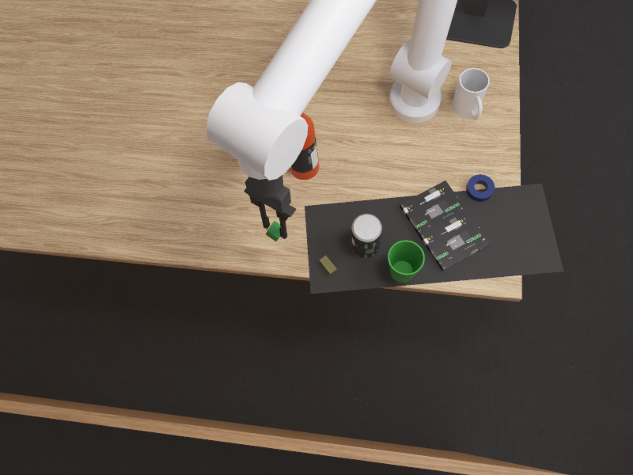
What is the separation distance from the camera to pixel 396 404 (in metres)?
1.866

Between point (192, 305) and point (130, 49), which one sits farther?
point (192, 305)

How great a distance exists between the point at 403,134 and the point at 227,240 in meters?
0.530

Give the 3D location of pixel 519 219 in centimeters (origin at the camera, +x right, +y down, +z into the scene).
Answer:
(48.8, -4.3, 125.9)

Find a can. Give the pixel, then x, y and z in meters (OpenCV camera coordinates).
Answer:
(365, 235), at (0.108, -0.004, 1.142)

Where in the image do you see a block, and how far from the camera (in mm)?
[327,265], 1236 mm

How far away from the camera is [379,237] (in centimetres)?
116.1

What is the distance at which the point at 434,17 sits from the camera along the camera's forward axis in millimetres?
1081

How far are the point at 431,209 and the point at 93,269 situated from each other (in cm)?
147.2

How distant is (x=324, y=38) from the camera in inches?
28.69

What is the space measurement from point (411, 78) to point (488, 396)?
118.6 cm

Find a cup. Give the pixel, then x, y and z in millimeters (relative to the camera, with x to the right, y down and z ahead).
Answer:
[405,260], at (210, 55, 1235)

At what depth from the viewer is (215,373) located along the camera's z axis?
1947mm

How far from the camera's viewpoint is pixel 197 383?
1.939 metres

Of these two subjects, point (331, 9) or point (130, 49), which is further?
point (130, 49)

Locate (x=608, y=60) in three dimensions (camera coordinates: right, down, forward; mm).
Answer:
(1284, -776, 2300)

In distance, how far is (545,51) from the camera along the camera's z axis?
2.338 m

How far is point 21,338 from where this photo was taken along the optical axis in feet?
6.705

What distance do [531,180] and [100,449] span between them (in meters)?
1.942

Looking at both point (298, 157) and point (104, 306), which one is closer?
point (298, 157)
